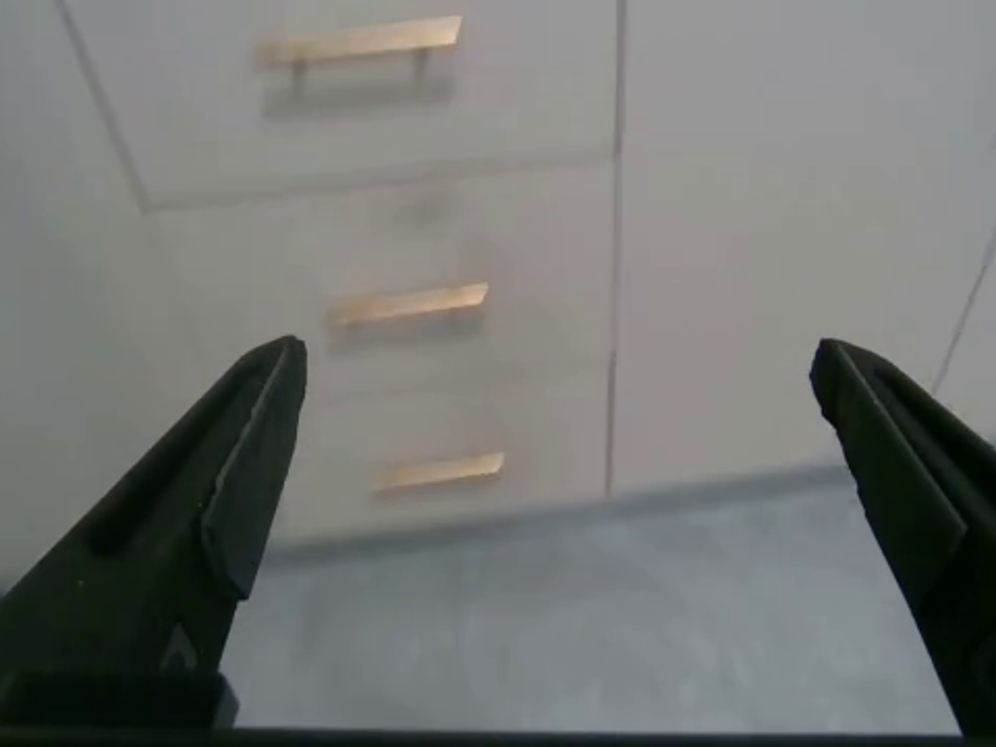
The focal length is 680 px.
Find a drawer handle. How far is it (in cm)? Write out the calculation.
Pixel: (422, 474)
Edges: (377, 480), (502, 462)
Size in pixels = √((502 - 377)² + (480 - 462)²) = 126 px
Physical size ≈ 15.6 cm
Distance = focal length · physical size / size in pixels = 680 · 15.6 / 126 = 84.2 cm
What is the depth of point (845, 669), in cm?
80.2
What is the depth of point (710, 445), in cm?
89.3
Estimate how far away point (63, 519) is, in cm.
79.9
